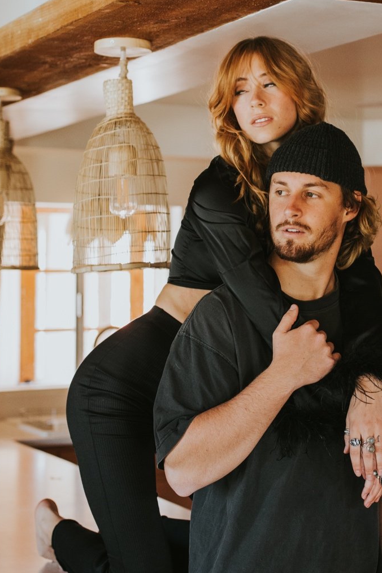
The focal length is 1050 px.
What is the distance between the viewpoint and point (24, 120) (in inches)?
151

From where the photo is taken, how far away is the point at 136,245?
2.39m

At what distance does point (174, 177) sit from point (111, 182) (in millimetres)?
3113

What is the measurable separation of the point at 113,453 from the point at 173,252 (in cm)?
42

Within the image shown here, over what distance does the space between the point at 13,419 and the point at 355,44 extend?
2.40 metres

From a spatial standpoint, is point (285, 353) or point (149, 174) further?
point (149, 174)

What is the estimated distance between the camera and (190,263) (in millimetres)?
2108

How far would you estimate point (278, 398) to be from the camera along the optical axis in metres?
1.65

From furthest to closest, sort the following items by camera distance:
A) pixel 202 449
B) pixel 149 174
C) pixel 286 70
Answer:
pixel 149 174 → pixel 286 70 → pixel 202 449

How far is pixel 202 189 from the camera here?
201cm

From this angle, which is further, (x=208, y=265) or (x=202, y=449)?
(x=208, y=265)

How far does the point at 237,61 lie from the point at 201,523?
0.87m

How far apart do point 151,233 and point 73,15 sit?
0.51m

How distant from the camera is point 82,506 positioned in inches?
116

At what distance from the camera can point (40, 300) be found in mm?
5955

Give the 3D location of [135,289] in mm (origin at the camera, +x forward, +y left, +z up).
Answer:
(5636, 289, -16)

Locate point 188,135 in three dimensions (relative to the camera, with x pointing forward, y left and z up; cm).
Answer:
(551, 1, 79)

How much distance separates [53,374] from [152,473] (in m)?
3.73

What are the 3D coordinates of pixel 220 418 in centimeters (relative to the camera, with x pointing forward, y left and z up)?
(167, -5, -21)

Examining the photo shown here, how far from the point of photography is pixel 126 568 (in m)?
2.09

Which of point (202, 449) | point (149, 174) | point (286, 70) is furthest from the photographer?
point (149, 174)

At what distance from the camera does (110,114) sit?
96.7 inches
